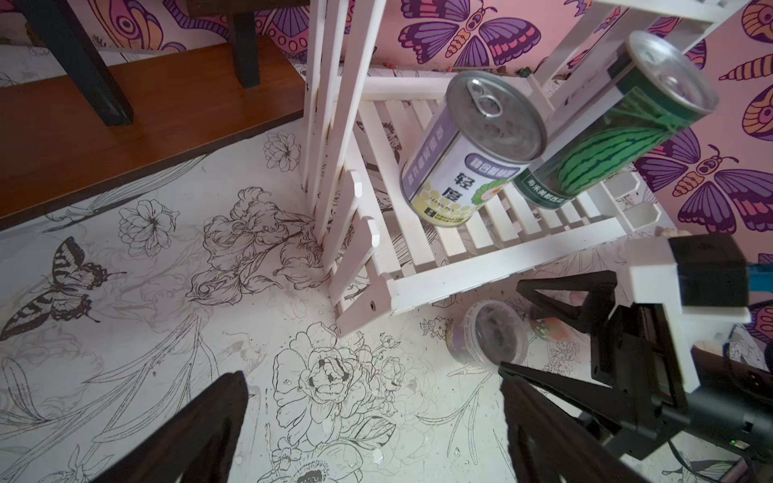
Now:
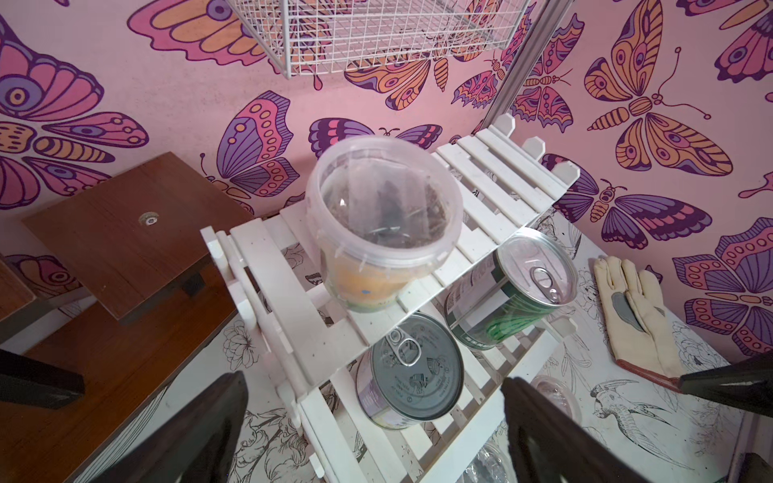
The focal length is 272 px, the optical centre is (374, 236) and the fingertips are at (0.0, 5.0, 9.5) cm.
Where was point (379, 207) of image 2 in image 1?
out of view
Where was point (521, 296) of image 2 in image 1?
[645, 87]
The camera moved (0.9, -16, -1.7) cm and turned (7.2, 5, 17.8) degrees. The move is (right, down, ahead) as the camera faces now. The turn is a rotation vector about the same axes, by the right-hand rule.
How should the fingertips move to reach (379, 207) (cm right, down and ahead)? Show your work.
Same point in image 1: out of view, so can't triangulate
Depth by eye ≈ 11.7 cm
Right of the camera = (x - centre x) * depth / focal length = (379 - 374) * 11.7 / 272 = 0.2 cm
Down from the camera = (y - centre y) * depth / focal length = (207 - 236) * 11.7 / 272 = -1.2 cm
Offset = (right, down, depth) - fingertips = (0.2, -1.2, 11.7) - (0.0, 5.0, 9.5) = (0.2, -6.2, 2.2) cm
Would closing now pinch that exact spot? no
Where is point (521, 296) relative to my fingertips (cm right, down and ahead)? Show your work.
Same point in image 1: (645, 87)
Lens distortion: small
Corrected for the turn = (645, 87) rotated by (-7.2, -5, -17.8) degrees = (541, 76)
Shift in y = 76 - 296 = -220 px
Pixels from centre = 76 - 236 = -160 px
Depth = (focal length * move down - pixels from centre * move ahead) / shift = (272 * (-16) - (-160) * (-1.7)) / (-220) = (-4352 - 272) / (-220) = -4624 / (-220) = 21.0 cm
Right of the camera ≈ 11.4 cm
Down from the camera ≈ 4.4 cm
Offset = (right, down, depth) - fingertips = (11.4, 4.4, 21.0) - (0.0, 5.0, 9.5) = (11.4, -0.6, 11.5) cm
Would closing now pinch that exact spot? no
